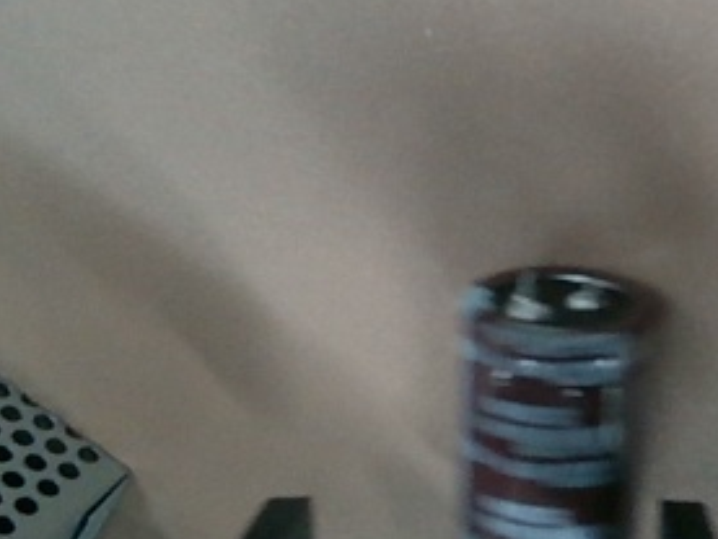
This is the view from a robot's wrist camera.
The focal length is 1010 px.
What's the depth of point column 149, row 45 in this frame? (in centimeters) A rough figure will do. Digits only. 18
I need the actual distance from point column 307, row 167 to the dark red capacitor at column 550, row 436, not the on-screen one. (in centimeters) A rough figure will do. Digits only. 6
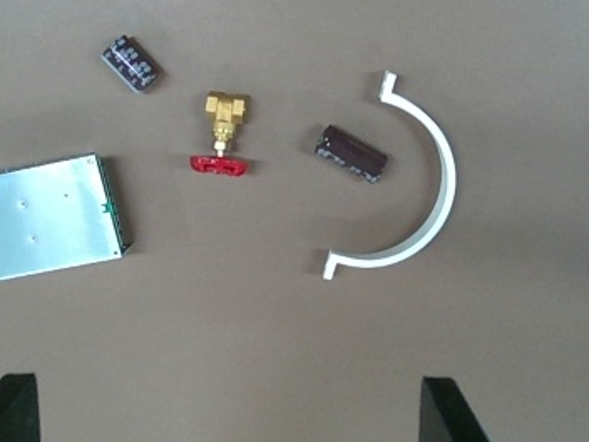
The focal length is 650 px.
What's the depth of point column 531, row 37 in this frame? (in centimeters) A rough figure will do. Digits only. 57
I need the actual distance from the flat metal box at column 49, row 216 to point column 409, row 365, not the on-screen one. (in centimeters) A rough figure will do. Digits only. 38
